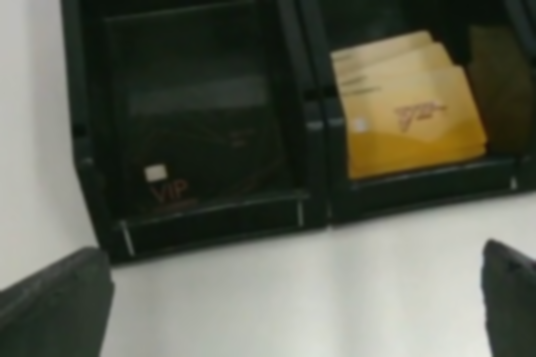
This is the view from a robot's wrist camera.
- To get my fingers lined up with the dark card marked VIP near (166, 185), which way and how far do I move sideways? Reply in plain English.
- 73mm to the left, more or less.
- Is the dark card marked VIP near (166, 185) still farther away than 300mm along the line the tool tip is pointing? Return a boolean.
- False
